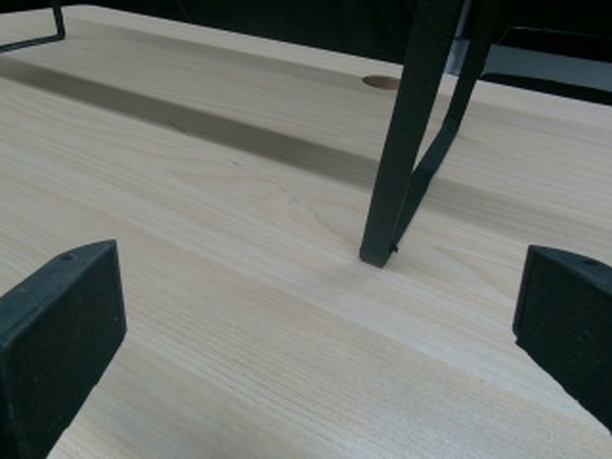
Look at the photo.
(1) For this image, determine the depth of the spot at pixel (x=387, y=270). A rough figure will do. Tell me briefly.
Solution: Around 272 millimetres.
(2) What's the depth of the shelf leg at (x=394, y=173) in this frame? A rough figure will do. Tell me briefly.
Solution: The shelf leg at (x=394, y=173) sits about 248 millimetres away.
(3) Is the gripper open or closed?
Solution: The gripper is open.
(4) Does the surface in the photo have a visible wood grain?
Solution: Yes, it does.
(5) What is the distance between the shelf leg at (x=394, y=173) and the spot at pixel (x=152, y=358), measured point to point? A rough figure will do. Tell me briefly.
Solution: About 167 millimetres, straight-line.
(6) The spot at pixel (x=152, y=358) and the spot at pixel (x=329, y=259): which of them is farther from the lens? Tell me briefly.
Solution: The spot at pixel (x=329, y=259), by depth.
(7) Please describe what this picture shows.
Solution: The picture shows a light wooden surface with dark, narrow legs standing on it, a round hole towards the back, and two dark gripper fingers at the left and right edges.
